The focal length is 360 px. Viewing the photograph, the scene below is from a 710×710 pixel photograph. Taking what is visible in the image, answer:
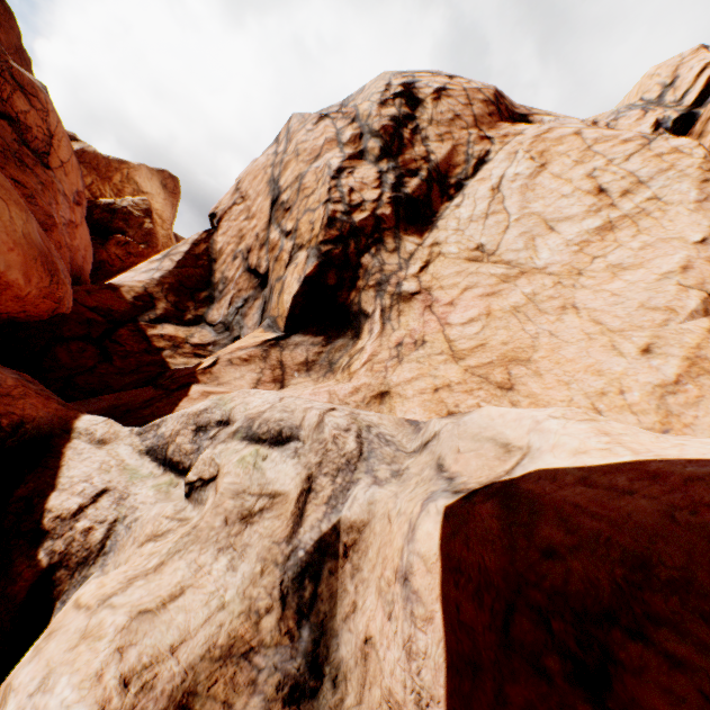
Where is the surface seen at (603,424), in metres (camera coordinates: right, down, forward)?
(1.62, 0.45, 2.36)

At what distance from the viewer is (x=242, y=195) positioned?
21.7 m

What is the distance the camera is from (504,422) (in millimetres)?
2881

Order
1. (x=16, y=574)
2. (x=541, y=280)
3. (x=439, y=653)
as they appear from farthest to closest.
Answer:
1. (x=541, y=280)
2. (x=16, y=574)
3. (x=439, y=653)

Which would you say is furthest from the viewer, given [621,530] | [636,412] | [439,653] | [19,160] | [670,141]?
[19,160]

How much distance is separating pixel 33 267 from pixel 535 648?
13.4 m

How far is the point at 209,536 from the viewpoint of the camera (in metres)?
3.55

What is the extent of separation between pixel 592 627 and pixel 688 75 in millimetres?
24923

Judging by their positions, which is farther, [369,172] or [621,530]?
[369,172]

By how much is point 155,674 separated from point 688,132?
2234 cm

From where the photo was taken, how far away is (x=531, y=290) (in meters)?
11.2

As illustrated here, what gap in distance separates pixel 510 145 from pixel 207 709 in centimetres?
1975

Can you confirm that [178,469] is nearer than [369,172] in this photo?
Yes

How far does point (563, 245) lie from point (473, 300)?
155 inches

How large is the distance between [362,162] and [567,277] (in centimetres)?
1027

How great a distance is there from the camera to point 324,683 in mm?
2724

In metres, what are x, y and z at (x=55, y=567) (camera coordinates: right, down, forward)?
(-4.21, 2.99, 5.06)

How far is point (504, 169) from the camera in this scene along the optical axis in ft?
50.5

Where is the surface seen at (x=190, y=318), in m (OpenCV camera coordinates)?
(-8.49, -1.87, 18.59)

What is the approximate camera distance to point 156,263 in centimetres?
1960

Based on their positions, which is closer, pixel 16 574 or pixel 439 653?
pixel 439 653

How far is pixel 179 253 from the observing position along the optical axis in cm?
2012

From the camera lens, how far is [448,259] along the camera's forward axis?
44.5 ft
